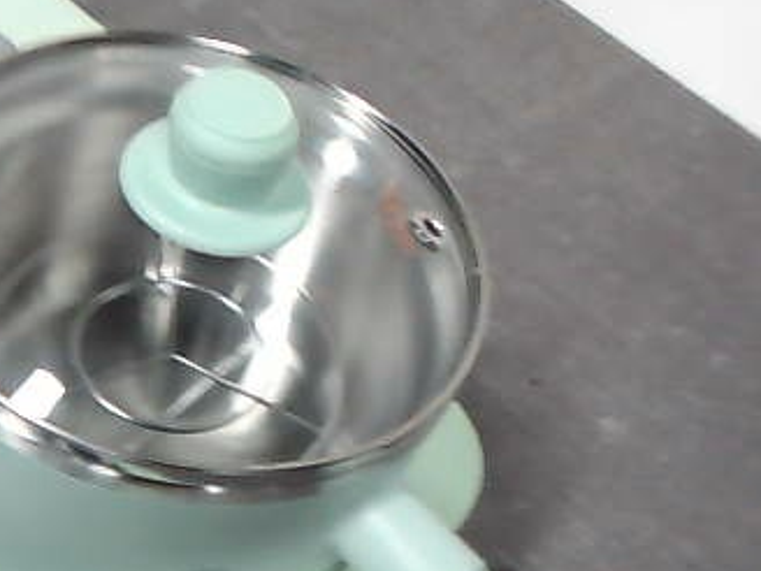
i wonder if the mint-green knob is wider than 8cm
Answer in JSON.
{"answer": false}
